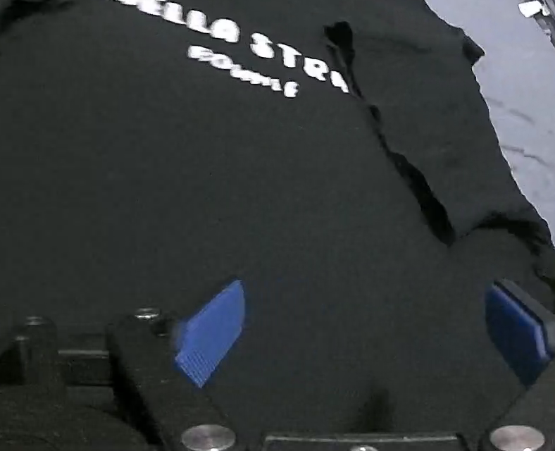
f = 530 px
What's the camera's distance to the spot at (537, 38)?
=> 654mm
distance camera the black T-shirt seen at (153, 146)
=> 231mm
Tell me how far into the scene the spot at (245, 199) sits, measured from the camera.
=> 245mm
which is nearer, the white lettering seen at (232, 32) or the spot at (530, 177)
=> The white lettering seen at (232, 32)
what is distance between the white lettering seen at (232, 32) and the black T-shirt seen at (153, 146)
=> 109mm
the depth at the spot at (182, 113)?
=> 251mm
